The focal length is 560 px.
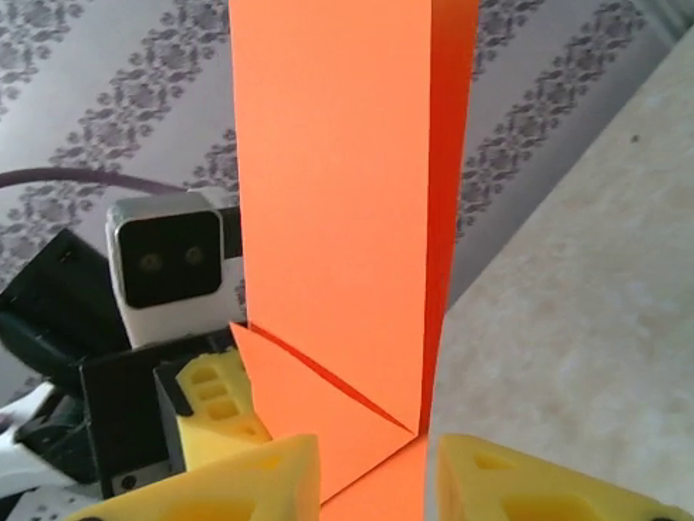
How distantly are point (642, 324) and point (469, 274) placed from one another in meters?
0.33

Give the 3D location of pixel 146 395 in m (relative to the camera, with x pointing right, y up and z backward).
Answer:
(-0.080, -0.054, -0.230)

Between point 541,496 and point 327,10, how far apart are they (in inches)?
3.41

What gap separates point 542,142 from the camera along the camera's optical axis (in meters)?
0.75

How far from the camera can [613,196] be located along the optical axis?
0.60m

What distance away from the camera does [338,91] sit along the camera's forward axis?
0.339 ft

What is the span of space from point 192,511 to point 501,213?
0.74 meters

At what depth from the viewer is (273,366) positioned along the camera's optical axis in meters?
0.16

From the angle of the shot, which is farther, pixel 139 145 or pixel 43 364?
pixel 139 145

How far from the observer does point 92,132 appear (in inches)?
26.19

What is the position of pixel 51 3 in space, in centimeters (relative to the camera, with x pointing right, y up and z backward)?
(-32.5, 28.3, -62.0)

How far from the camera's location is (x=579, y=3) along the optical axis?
0.70 m

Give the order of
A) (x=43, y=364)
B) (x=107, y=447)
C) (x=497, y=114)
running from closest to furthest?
(x=107, y=447) → (x=43, y=364) → (x=497, y=114)

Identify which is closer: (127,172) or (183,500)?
(183,500)

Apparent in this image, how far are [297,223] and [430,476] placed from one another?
504 millimetres

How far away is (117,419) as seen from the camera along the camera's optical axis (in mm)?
226

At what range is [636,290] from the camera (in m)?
0.49

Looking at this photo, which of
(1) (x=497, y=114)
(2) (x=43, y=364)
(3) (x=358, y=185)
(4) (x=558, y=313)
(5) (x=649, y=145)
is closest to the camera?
(3) (x=358, y=185)

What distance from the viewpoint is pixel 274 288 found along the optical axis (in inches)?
5.74

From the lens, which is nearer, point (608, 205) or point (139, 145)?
point (608, 205)

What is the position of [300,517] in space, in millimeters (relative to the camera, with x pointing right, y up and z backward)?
(-6, -35, -77)

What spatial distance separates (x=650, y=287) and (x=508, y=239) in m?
0.30

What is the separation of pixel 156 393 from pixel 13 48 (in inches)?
22.42
